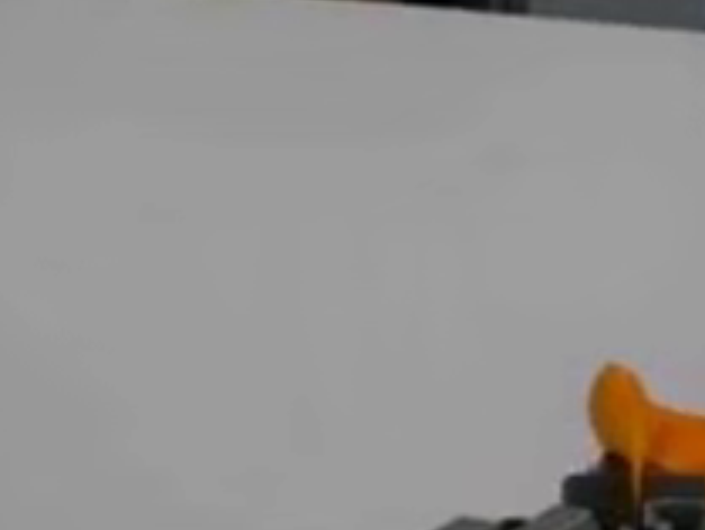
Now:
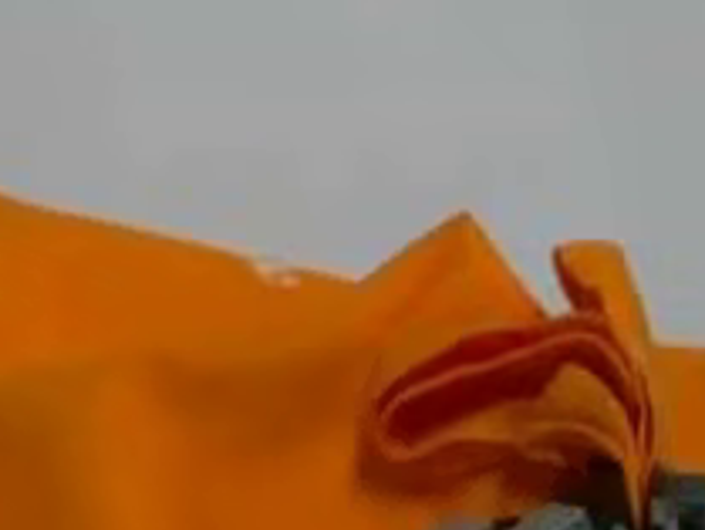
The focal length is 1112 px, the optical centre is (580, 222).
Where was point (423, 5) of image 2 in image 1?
out of view
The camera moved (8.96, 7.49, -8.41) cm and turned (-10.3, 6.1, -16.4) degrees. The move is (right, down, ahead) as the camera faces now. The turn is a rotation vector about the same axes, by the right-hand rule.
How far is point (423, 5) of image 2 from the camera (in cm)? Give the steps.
In image 1: out of view, so can't triangulate
Estimated depth ≈ 44.4 cm
